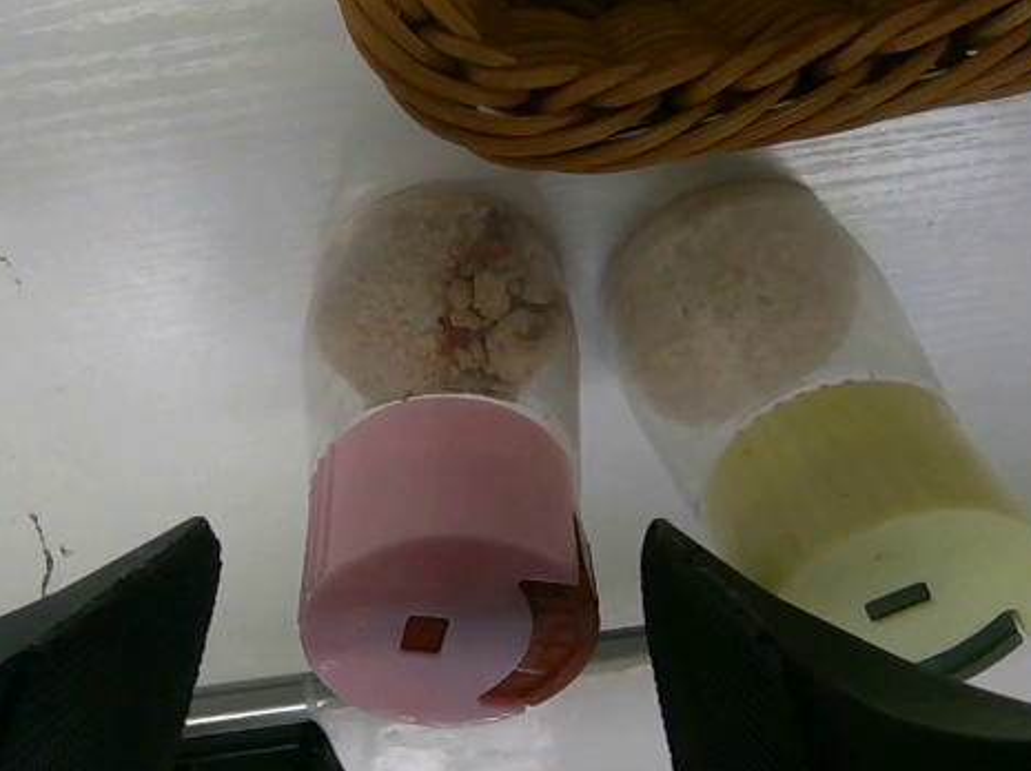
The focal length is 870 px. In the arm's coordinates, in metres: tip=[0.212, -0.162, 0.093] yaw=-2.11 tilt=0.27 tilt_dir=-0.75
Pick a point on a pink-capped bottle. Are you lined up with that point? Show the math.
Pink-capped bottle: pixel (446, 583)
Where the gripper would land: (423, 528)
Error right in the picture ≈ 0.003 m
Error up in the picture ≈ 0.009 m, after correcting for the viewing angle (in raw pixels, the point is below the landing spot)
Picture right, in the arm's axes = (cos(yaw), sin(yaw)) = (cos(-2.11), sin(-2.11)) = (-0.513, -0.858)
Picture up, in the arm's axes = (-sin(yaw), cos(yaw)) = (0.858, -0.513)
Move = error right * picture right + error up * picture up = 0.003 * (-0.513, -0.858) + 0.009 * (0.858, -0.513) = (0.006, -0.007) m
Target = tip + move = (0.212, -0.162) + (0.006, -0.007) = (0.218, -0.169) m
Length of the move = sqrt(0.006^2 + (-0.007)^2) = 0.009 m
Lined up (within 0.02 m)? 0.009 < 0.02, so yes
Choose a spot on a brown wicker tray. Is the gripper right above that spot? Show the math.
Brown wicker tray: pixel (555, 29)
Where the gripper would land: (423, 528)
Error right in the picture ≈ 0.022 m
Error up in the picture ≈ 0.072 m
Picture right, in the arm's axes = (cos(yaw), sin(yaw)) = (cos(-2.11), sin(-2.11)) = (-0.513, -0.858)
Picture up, in the arm's axes = (-sin(yaw), cos(yaw)) = (0.858, -0.513)
Move = error right * picture right + error up * picture up = 0.022 * (-0.513, -0.858) + 0.072 * (0.858, -0.513) = (0.050, -0.056) m
Target = tip + move = (0.212, -0.162) + (0.050, -0.056) = (0.262, -0.218) m
Length of the move = sqrt(0.050^2 + (-0.056)^2) = 0.075 m
Lined up (within 0.02 m)? 0.075 >= 0.02, so no
